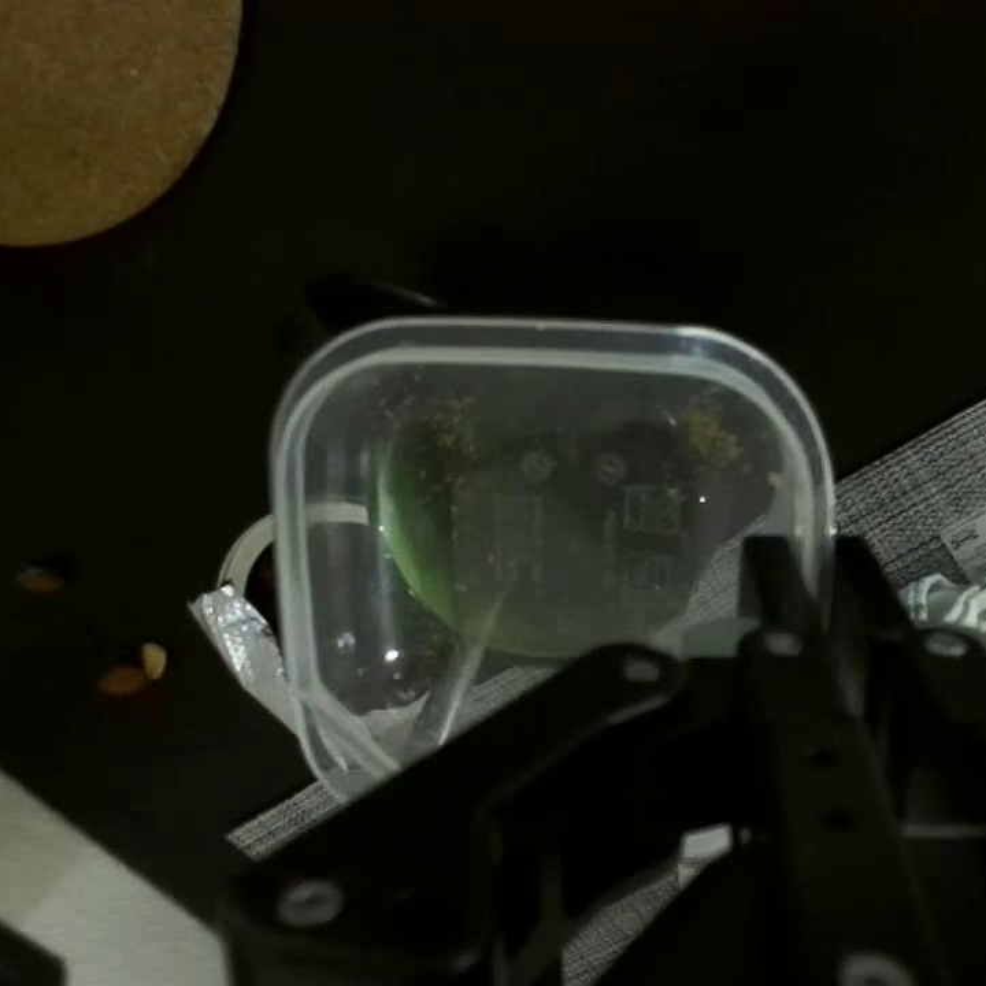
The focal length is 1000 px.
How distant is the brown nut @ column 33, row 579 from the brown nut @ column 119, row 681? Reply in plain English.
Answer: The straight-line distance between the brown nut @ column 119, row 681 and the brown nut @ column 33, row 579 is 0.053 m.
